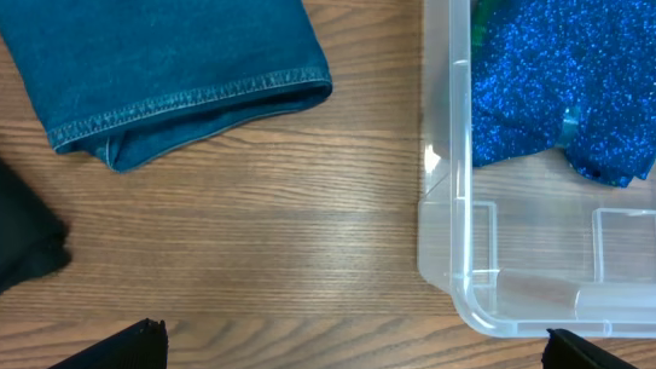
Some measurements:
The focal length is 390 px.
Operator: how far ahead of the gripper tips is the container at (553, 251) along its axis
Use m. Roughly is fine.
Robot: About 0.24 metres.
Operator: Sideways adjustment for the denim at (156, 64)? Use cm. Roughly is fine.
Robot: Approximately 14 centimetres to the left.
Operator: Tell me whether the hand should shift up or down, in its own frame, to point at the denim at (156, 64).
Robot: It's up.
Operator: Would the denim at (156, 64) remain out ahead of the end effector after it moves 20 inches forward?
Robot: No.
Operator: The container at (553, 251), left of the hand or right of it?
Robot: Right.
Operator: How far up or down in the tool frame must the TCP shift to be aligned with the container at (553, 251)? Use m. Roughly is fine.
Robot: You'd move 0.13 metres down.
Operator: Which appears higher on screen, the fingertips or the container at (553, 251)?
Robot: In the 2D image, the container at (553, 251) appears higher than the fingertips.
